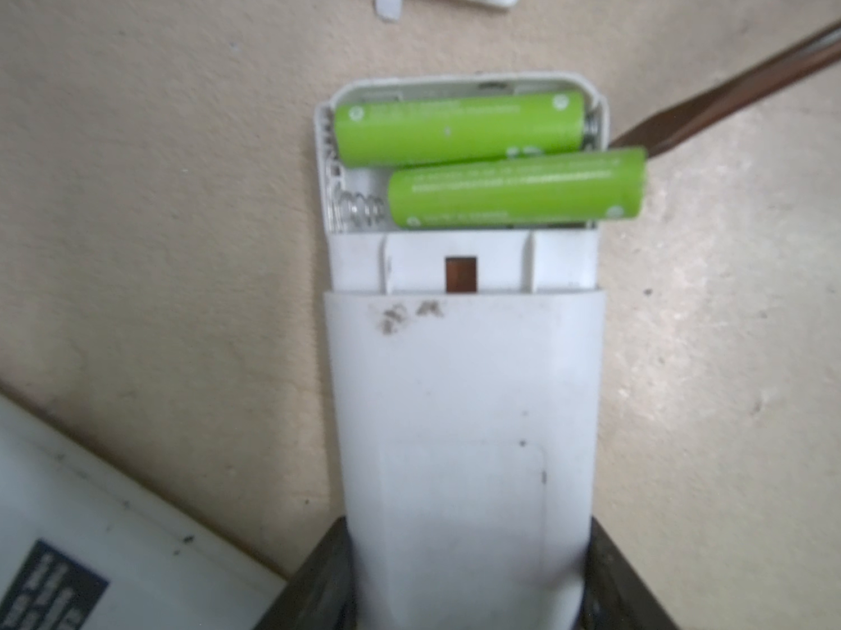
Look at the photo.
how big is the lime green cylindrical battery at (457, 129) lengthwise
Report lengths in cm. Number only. 4.1
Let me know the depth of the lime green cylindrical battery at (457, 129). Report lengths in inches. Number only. 2.4
